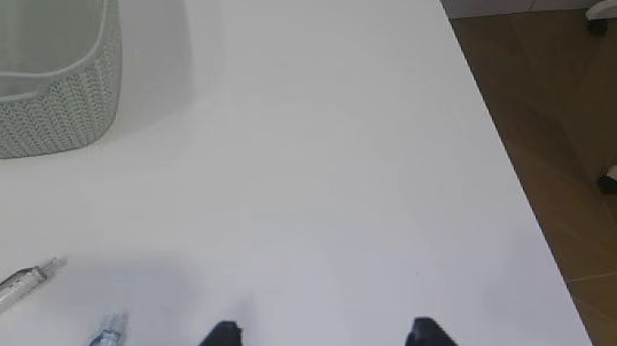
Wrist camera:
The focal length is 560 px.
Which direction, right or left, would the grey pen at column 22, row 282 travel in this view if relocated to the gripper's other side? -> right
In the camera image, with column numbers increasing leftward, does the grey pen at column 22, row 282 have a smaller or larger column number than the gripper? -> larger
